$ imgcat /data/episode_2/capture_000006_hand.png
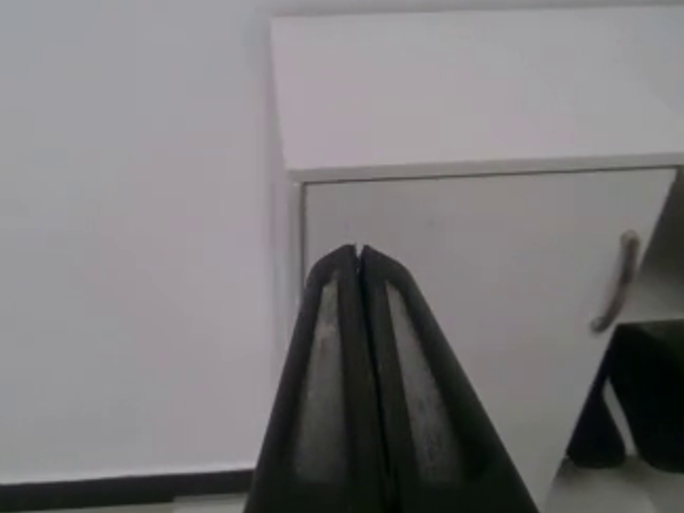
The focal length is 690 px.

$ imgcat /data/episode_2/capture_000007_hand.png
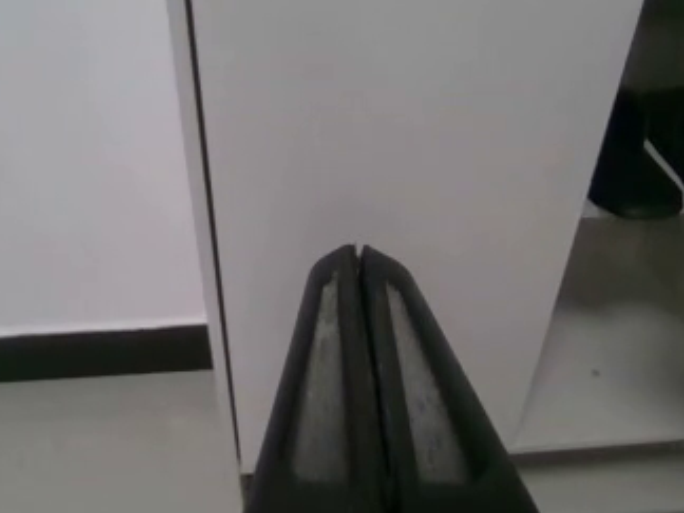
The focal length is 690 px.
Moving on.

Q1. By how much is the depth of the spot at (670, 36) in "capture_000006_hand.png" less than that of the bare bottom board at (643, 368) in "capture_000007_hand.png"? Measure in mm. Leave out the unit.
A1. 132

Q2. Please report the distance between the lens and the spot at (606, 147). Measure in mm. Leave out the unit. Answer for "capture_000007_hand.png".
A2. 570

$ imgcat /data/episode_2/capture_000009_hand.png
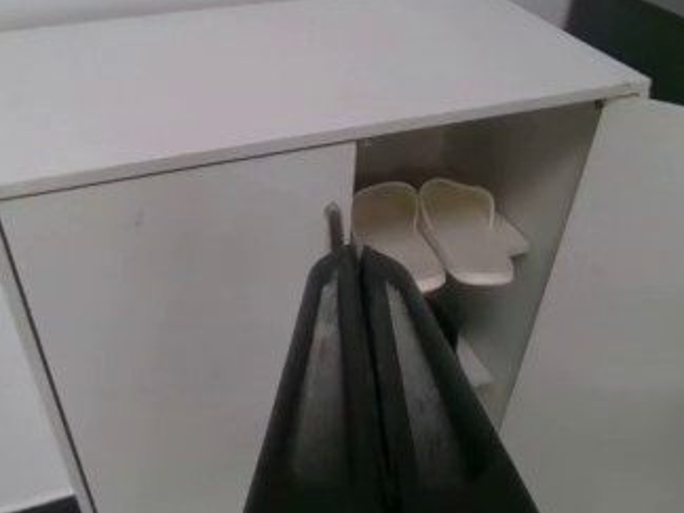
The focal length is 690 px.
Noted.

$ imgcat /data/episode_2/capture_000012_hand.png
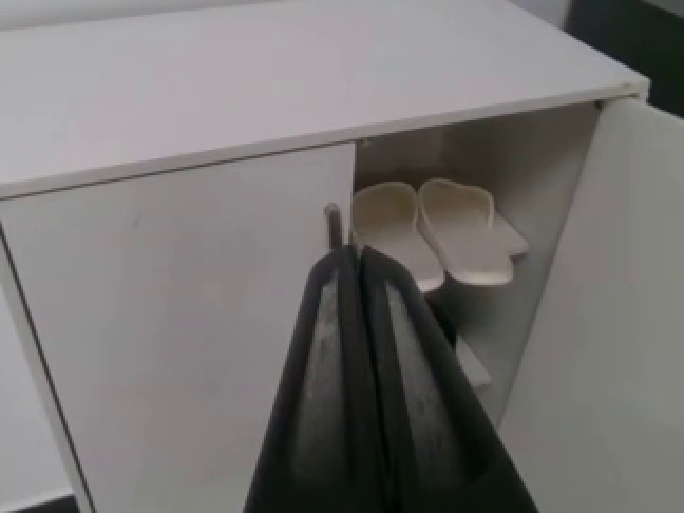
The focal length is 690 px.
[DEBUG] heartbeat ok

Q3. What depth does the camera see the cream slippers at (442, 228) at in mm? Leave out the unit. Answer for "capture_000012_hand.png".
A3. 693

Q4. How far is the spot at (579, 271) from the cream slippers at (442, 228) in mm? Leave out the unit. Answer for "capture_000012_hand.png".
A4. 133

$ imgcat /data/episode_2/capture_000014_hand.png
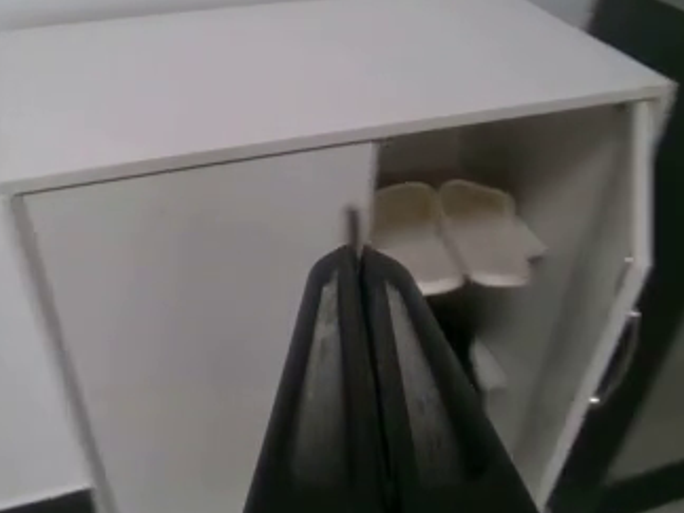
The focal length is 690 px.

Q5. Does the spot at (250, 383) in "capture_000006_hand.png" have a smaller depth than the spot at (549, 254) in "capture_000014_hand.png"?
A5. No

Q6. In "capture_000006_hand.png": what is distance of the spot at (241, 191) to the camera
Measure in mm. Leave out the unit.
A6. 712

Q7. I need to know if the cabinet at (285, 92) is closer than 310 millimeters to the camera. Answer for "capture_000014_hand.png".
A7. No

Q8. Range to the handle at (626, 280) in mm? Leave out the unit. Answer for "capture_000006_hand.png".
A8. 482

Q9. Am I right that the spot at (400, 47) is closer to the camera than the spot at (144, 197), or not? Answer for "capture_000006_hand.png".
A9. Yes

